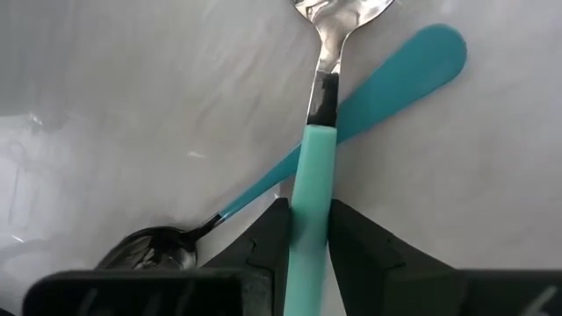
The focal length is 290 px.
### How far back from the lens is the teal-handled spoon at (315,167) (cm)?
9.1

### The teal-handled spoon at (315,167) - up or down from the gripper axis in the wrist image?
up

### how far from the teal handle at (312,206) are the gripper tips right now
(in cm)
1.8

